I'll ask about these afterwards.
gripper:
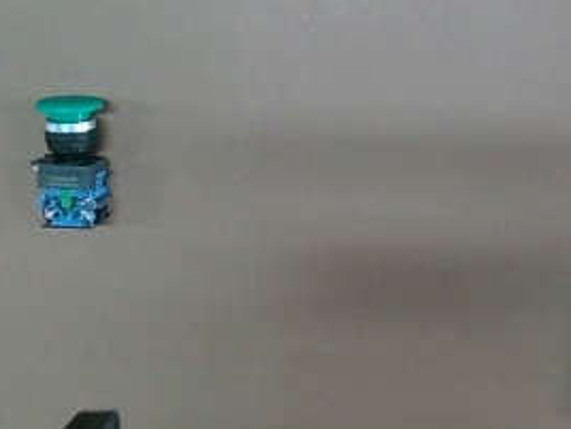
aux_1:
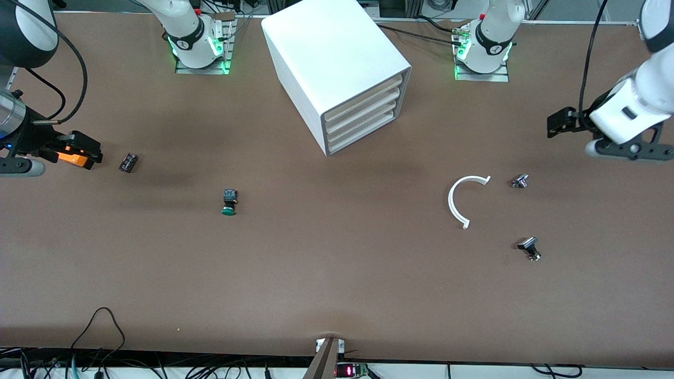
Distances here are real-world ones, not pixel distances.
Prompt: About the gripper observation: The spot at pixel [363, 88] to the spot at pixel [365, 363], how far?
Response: 18 cm

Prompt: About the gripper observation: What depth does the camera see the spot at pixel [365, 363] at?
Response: 55 cm

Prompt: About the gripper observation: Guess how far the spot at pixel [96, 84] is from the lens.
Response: 53 cm

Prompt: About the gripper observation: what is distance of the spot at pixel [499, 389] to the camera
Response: 54 cm

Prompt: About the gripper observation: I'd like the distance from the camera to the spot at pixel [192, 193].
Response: 54 cm

